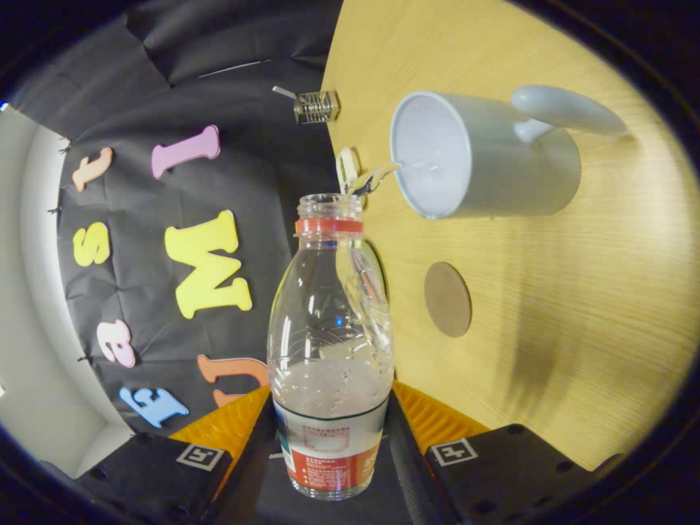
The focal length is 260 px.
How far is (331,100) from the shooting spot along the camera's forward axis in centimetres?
52.8

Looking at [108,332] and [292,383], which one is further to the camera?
[108,332]

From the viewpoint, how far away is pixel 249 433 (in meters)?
0.078

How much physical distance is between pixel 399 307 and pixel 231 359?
2.064 feet

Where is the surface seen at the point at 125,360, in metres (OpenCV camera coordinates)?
(-0.951, 0.464, 0.738)

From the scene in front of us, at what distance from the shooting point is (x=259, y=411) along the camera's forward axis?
0.098 m

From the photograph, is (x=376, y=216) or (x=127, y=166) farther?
(x=127, y=166)

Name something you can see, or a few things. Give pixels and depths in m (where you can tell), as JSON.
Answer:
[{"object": "bottle", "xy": [331, 343], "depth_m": 0.099}, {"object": "small glass jar", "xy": [317, 107]}, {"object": "cup", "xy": [489, 159]}, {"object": "desk", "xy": [576, 319]}, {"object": "coaster", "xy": [448, 299], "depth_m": 0.348}]

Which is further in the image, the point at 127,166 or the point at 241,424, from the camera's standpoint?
the point at 127,166

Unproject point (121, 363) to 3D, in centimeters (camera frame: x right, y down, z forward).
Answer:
(-98.9, 48.9, 73.6)

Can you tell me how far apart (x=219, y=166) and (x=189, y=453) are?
2.915 ft

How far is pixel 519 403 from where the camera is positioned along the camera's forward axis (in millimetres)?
204

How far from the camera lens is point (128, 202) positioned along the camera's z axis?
70.4 centimetres

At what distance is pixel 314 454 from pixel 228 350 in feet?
2.721

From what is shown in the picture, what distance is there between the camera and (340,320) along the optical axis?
0.101 m

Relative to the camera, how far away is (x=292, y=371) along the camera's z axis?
97 millimetres

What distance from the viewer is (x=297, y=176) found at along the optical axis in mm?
760

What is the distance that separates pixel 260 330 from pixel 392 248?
1.753 feet
